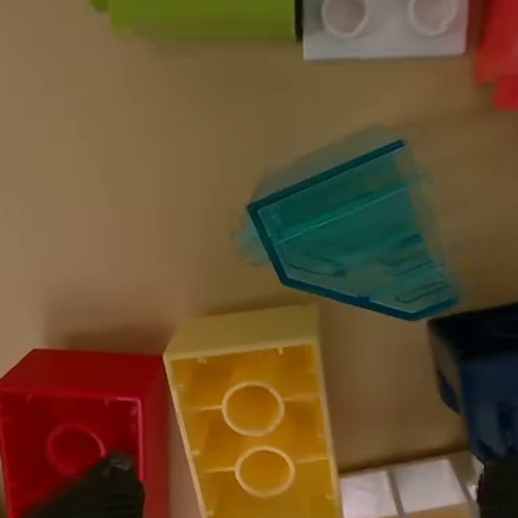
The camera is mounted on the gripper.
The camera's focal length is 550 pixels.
**Question:** Align with the red block seen at (70,406): left or right?
**Answer:** Left.

**Question:** how far forward must the claw go to be level with the red block seen at (70,406)
**Answer:** About 1.1 inches.

**Question:** Teleop check — nudging the hand 3 inches forward, would it still be short of the yellow plastic block seen at (245,371)? Write 1 for yes and 0 for no.
**Answer:** 0

**Question:** What lateral and vertical jog brings the TCP onto the line toward the yellow plastic block seen at (245,371)?
**Answer:** Left by 0.5 inches; up by 0.1 inches.

